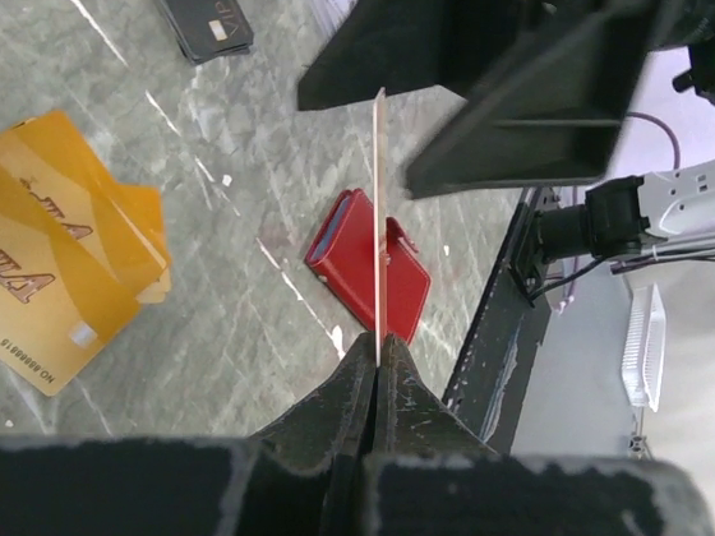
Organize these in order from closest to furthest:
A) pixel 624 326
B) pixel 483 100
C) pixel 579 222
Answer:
pixel 483 100 → pixel 579 222 → pixel 624 326

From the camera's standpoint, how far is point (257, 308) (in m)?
0.33

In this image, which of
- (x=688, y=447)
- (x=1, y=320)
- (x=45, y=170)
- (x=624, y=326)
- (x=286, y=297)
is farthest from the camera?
(x=688, y=447)

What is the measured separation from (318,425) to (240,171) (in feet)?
0.90

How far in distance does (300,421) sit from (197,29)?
29.7cm

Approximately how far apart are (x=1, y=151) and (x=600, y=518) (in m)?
0.27

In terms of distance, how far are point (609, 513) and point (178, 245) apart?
0.956ft

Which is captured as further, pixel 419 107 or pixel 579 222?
pixel 579 222

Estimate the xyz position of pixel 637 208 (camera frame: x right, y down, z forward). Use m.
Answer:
(0.304, -0.065, 0.573)

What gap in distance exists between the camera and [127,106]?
290 mm

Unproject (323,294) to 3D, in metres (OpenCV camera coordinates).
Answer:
(-0.022, 0.018, 0.378)

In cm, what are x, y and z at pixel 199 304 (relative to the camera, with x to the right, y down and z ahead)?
(-8.3, 2.0, 30.3)

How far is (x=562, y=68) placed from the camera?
0.583 ft

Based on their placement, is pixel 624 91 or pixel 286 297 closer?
pixel 624 91

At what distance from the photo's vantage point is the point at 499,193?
630 mm

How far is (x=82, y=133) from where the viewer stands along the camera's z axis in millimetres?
271

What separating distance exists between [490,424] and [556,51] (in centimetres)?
41.5

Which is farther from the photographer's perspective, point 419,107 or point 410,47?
point 419,107

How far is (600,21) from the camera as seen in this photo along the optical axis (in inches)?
6.70

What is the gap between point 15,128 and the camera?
0.807 feet

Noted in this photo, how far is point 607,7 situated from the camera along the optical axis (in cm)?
16.2

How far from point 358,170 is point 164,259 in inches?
7.38

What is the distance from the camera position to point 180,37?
0.32m
